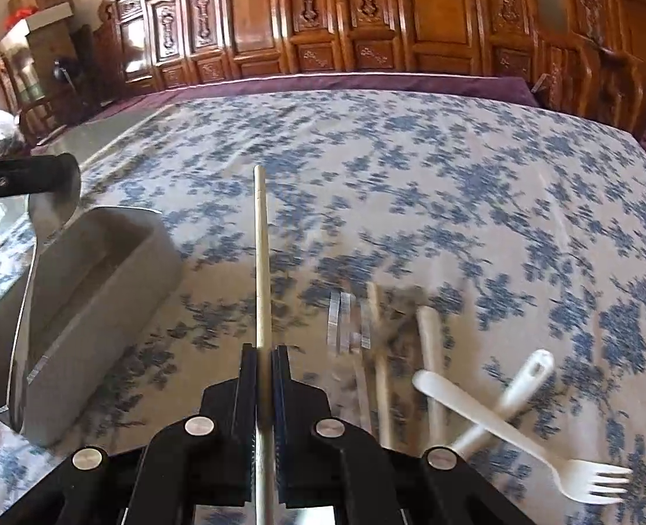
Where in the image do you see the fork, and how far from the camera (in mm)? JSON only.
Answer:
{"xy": [527, 444], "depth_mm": 158}

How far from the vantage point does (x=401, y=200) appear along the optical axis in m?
0.329

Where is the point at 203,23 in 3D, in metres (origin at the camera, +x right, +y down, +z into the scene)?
(-0.469, -1.041, 1.235)

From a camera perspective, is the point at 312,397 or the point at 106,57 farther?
the point at 106,57

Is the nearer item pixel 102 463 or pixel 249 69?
pixel 102 463

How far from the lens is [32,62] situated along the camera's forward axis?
121.1 centimetres

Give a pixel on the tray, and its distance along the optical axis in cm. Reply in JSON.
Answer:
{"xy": [103, 307], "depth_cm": 21.0}

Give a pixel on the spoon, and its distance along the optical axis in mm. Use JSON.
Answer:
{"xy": [507, 403], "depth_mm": 180}

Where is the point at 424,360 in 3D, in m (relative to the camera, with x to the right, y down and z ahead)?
(0.064, 0.059, 0.210)

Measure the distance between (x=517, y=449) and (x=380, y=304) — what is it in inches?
5.29

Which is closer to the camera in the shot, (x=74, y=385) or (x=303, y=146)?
(x=74, y=385)

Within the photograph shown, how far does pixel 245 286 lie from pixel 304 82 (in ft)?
3.365

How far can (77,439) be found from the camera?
0.179 metres

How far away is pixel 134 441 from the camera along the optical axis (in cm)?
18.1

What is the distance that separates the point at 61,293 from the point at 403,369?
0.310 meters

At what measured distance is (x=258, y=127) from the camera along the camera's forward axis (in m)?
0.522

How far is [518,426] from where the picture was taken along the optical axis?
169 mm

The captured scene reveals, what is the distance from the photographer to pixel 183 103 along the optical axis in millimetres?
712

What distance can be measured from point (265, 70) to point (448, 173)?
3.862 feet

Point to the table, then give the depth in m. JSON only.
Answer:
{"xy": [440, 179], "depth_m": 0.355}

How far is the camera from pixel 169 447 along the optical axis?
6.2 centimetres
